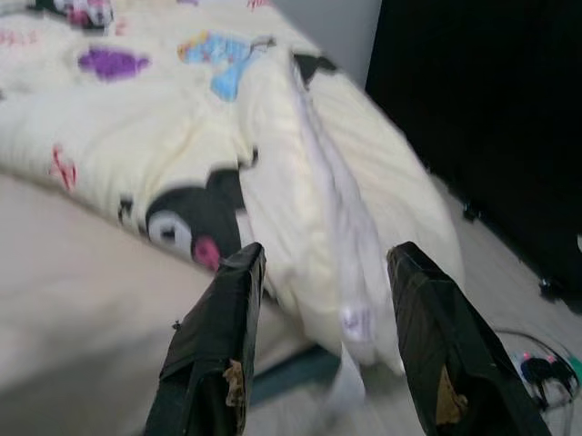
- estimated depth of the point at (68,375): 36 cm
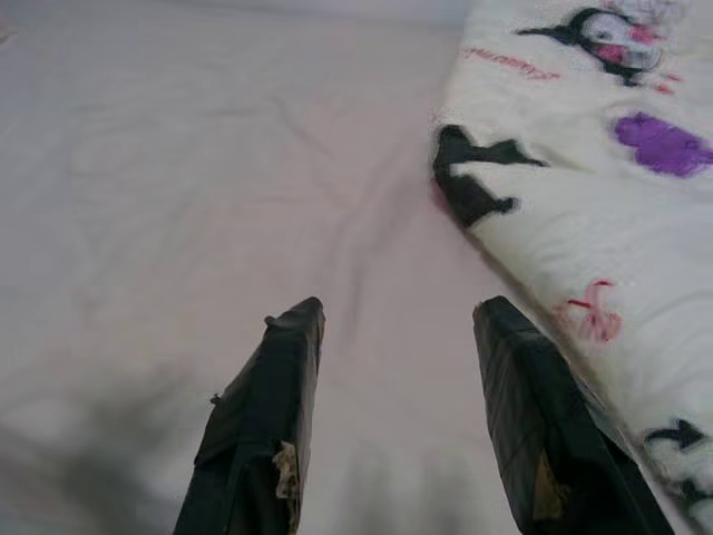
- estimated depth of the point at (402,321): 40 cm
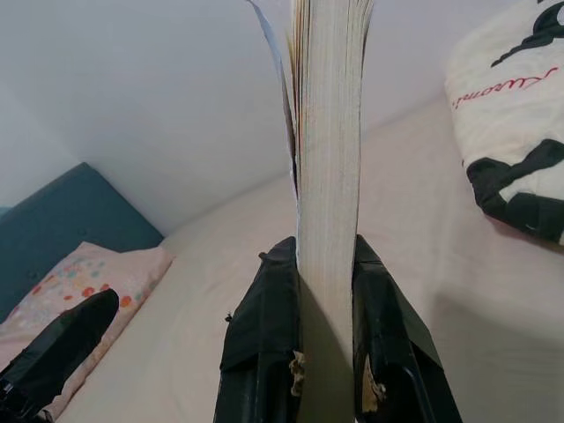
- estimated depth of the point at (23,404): 18 cm
